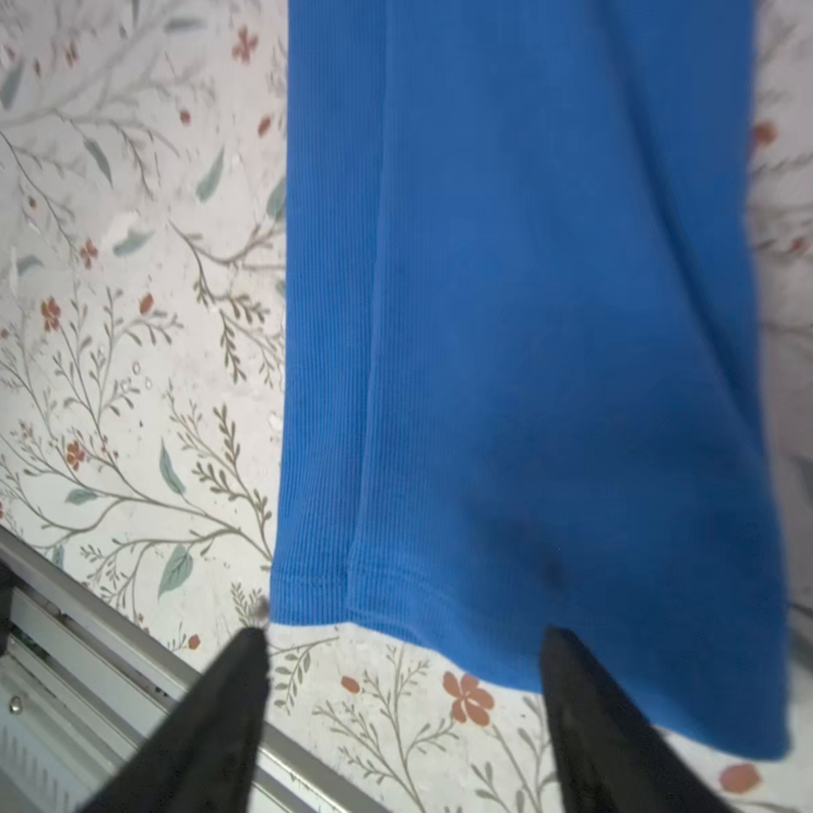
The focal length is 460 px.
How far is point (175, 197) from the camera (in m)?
0.219
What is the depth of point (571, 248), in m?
0.132
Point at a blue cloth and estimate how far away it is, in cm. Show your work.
Location: (526, 478)
Edge pixels: (286, 379), (757, 379)
Apparent size = 757 - 286 = 471 px
Real size ≈ 15.4 cm
Depth = focal length · real size / apparent size = 460 · 15.4 / 471 = 15.0 cm
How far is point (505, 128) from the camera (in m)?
0.138
